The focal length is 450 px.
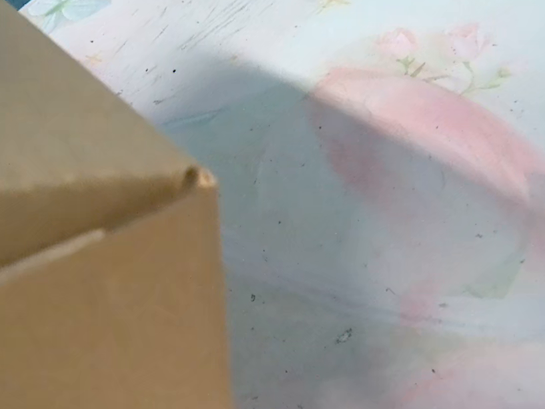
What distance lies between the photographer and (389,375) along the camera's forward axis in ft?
0.58

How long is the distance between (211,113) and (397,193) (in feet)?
0.45

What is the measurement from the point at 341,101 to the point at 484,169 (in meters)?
0.09

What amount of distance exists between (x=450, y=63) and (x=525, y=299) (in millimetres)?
142

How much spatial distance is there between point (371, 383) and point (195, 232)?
14.0cm

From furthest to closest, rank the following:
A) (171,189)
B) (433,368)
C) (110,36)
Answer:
(110,36) > (433,368) > (171,189)

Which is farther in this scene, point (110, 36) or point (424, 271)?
point (110, 36)

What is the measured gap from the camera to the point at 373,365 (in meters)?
0.18

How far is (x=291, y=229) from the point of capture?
23.4cm

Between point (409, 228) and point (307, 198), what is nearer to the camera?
point (409, 228)

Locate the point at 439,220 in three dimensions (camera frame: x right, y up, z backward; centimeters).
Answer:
(7.5, -0.9, -21.9)

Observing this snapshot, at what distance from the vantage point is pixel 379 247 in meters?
0.22

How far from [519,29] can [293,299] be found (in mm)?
193

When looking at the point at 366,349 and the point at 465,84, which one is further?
the point at 465,84

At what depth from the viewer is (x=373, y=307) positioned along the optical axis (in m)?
0.20

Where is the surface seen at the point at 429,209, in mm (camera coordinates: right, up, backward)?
(72, -5, -223)

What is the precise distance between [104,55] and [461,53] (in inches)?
10.77

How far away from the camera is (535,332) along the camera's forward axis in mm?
178

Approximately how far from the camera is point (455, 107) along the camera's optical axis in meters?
0.26

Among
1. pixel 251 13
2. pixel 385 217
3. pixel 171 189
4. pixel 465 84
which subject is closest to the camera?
pixel 171 189

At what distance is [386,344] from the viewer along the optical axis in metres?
0.19

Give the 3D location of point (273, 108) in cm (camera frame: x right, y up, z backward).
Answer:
(-0.1, 5.3, -29.6)

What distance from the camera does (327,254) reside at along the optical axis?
22.0 cm
